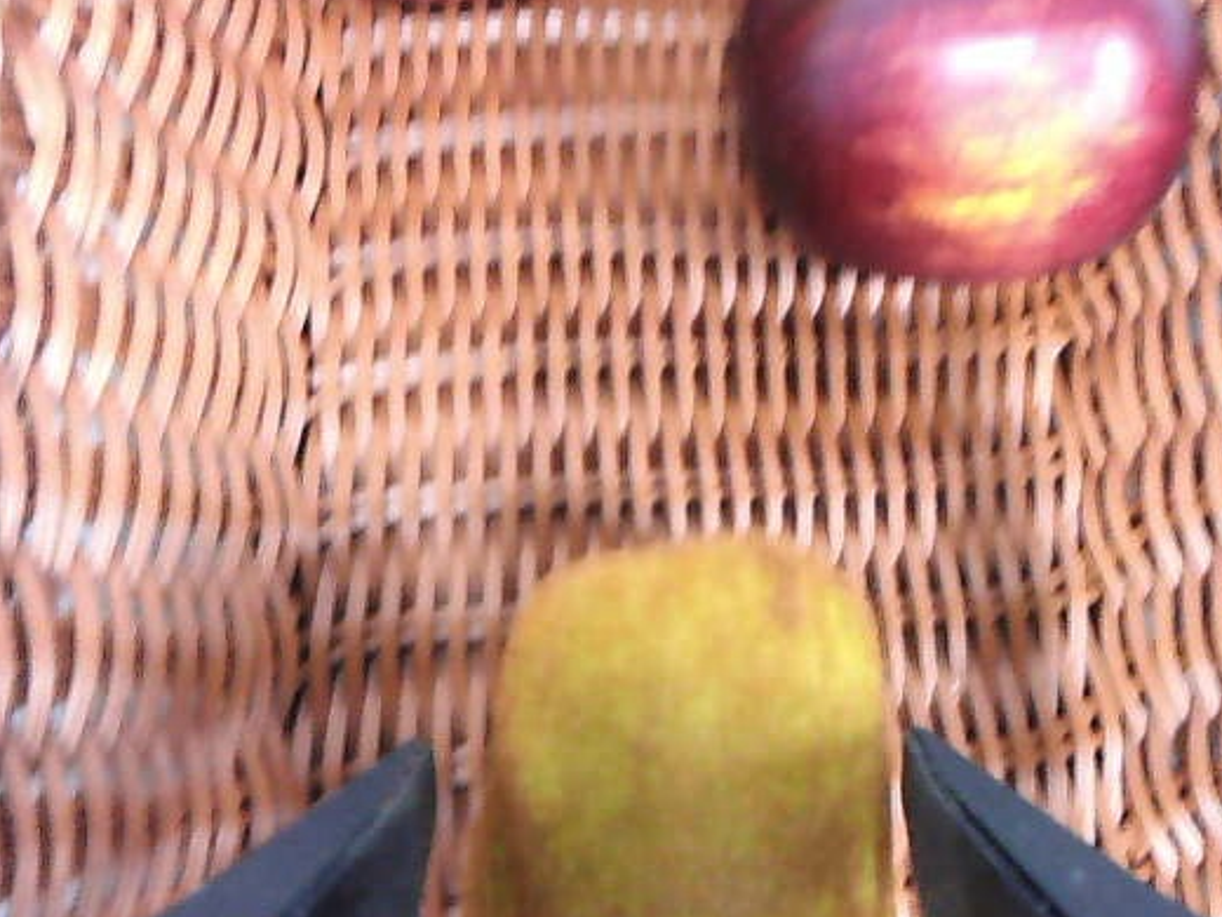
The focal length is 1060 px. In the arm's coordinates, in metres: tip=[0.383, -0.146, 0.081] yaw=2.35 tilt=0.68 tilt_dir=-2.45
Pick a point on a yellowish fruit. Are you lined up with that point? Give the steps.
Yellowish fruit: pixel (692, 812)
Spot straight below the gripper: (682, 766)
Error right in the picture ~ 0.001 m
Error up in the picture ~ -0.006 m
Picture right, in the arm's axes = (cos(yaw), sin(yaw)) = (cos(2.35), sin(2.35)) = (-0.703, 0.711)
Picture up, in the arm's axes = (-sin(yaw), cos(yaw)) = (-0.711, -0.703)
Move = error right * picture right + error up * picture up = 0.001 * (-0.703, 0.711) + (-0.006) * (-0.711, -0.703) = (0.004, 0.005) m
New position = tip + move = (0.383, -0.146) + (0.004, 0.005) = (0.387, -0.141) m
Distance to move = sqrt(0.004**2 + 0.005**2) = 0.006 m
Lined up (within 0.02 m)? 0.006 < 0.02, so yes
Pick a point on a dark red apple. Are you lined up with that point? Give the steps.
Dark red apple: pixel (962, 97)
Spot straight below the gripper: (682, 766)
Error right in the picture ~ 0.037 m
Error up in the picture ~ 0.084 m
Picture right, in the arm's axes = (cos(yaw), sin(yaw)) = (cos(2.35), sin(2.35)) = (-0.703, 0.711)
Picture up, in the arm's axes = (-sin(yaw), cos(yaw)) = (-0.711, -0.703)
Move = error right * picture right + error up * picture up = 0.037 * (-0.703, 0.711) + 0.084 * (-0.711, -0.703) = (-0.086, -0.033) m
New position = tip + move = (0.383, -0.146) + (-0.086, -0.033) = (0.297, -0.179) m
Distance to move = sqrt((-0.086)**2 + (-0.033)**2) = 0.092 m
Lined up (within 0.02 m)? 0.092 >= 0.02, so no
